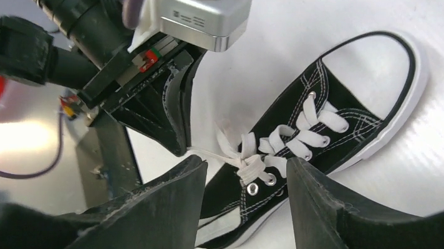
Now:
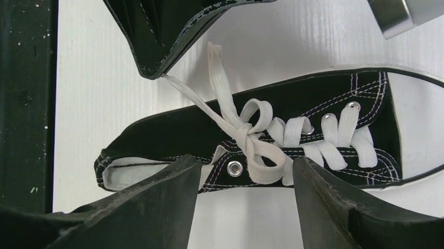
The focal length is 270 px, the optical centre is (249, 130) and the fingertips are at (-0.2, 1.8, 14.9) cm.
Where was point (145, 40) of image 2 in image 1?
[161, 134]
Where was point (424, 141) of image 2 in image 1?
[370, 80]
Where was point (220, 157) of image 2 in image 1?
[242, 187]
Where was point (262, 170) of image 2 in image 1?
[264, 177]
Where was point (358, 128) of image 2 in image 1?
[320, 107]
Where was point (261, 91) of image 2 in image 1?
[256, 127]
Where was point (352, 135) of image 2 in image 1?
[316, 114]
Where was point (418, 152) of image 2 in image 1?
[372, 92]
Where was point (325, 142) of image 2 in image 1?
[301, 132]
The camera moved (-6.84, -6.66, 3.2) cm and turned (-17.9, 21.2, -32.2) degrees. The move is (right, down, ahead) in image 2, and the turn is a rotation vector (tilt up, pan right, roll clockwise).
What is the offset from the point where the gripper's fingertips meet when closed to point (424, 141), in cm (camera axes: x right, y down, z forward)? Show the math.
Match in image 1: (370, 80)
Lens distortion: small
With the camera's turn undone = (370, 80) rotated by (17.9, -21.2, 32.2) degrees = (302, 45)
Shift in x = 302 - 424 = -122 px
Pixels from centre = 302 - 249 = 53 px
Depth = (focal length * move right - pixels from centre * move ahead) / shift = (270 * (-6.84) - 53 * 3.2) / (-122) = (-1846.8 - 169.6) / (-122) = -2016.4 / (-122) = 16.5 cm
Right of the camera: about 10.9 cm
Down from the camera: about 0.7 cm
From the fingertips = (right, down, depth) - fingertips = (10.9, 0.7, 16.5) - (-0.2, 1.8, 14.9) = (11.1, -1.1, 1.6) cm
Between the fingers? no
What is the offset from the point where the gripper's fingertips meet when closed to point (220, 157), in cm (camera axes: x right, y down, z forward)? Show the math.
Match in image 1: (242, 187)
Lens distortion: small
With the camera's turn undone = (242, 187) rotated by (17.9, -21.2, 32.2) degrees = (133, 63)
Shift in y = 63 - 157 = -94 px
Pixels from centre = 63 - 130 = -67 px
Depth = (focal length * move down - pixels from centre * move ahead) / shift = (270 * (-6.66) - (-67) * 3.2) / (-94) = (-1798.2 - (-214.4)) / (-94) = -1583.8 / (-94) = 16.8 cm
Right of the camera = (x - centre x) * depth / focal length = (220 - 249) * 16.8 / 270 = -1.8 cm
Down from the camera = (y - centre y) * depth / focal length = (157 - 130) * 16.8 / 270 = 1.7 cm
From the fingertips = (right, down, depth) - fingertips = (-1.8, 1.7, 16.8) - (-0.2, 1.8, 14.9) = (-1.6, -0.1, 1.9) cm
Between the fingers? maybe
